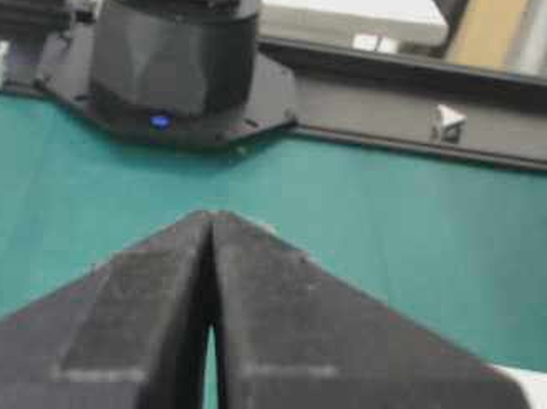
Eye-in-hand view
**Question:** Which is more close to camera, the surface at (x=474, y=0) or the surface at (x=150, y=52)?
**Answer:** the surface at (x=150, y=52)

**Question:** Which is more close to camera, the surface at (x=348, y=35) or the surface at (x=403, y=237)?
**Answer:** the surface at (x=403, y=237)

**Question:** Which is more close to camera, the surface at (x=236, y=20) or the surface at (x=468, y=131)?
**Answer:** the surface at (x=236, y=20)

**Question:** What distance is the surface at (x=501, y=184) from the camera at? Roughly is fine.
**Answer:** about 824 mm

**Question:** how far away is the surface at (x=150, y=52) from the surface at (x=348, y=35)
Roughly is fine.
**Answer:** about 555 mm

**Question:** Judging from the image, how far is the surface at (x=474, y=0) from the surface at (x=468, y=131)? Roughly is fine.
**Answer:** about 1768 mm

